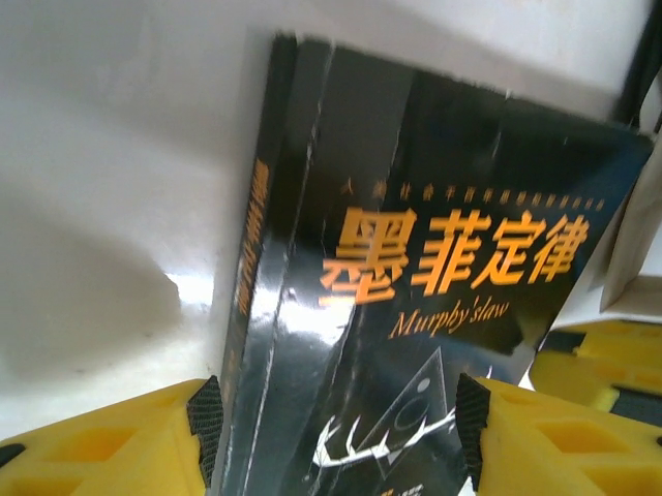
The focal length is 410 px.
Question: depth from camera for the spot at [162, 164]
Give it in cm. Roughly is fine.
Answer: 8 cm

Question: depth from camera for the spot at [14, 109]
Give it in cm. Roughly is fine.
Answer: 7 cm

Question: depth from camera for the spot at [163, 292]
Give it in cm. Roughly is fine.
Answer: 9 cm

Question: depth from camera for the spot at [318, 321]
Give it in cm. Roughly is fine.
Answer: 10 cm

